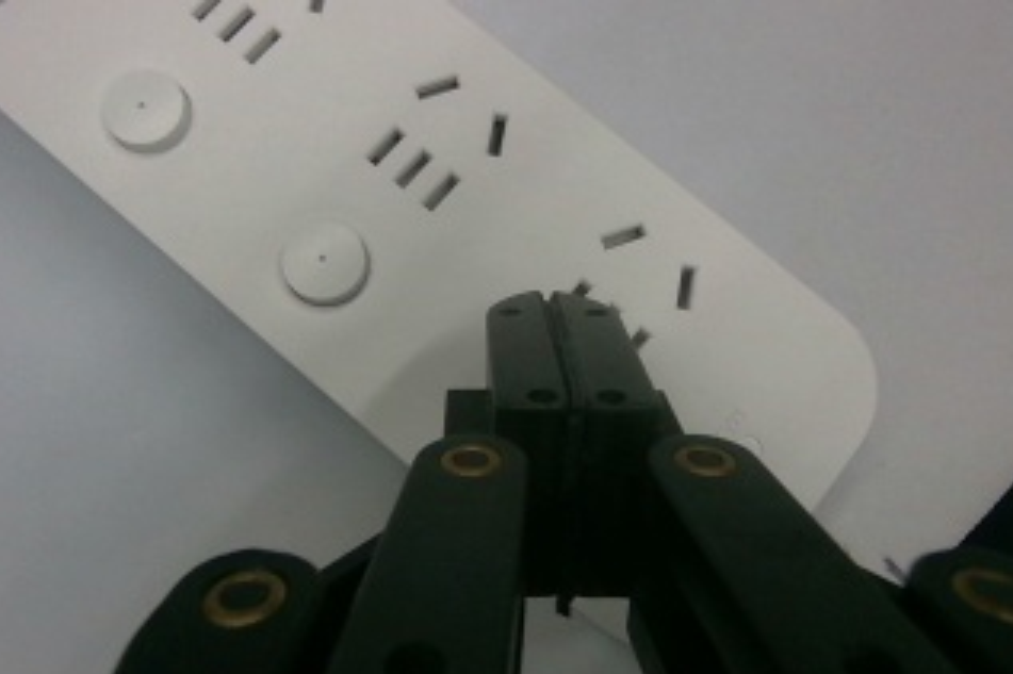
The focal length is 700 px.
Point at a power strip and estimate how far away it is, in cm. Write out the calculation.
Position in the image: (349, 206)
Endpoints: (275, 346), (510, 51)
Size in the image = sqrt((510 - 275)^2 + (346 - 51)^2) = 377 px
Real size: about 6.7 cm
Distance = focal length * real size / size in the image = 700 * 6.7 / 377 = 12.4 cm
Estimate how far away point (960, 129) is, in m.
0.156
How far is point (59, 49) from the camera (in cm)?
12.3
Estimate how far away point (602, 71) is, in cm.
15.7
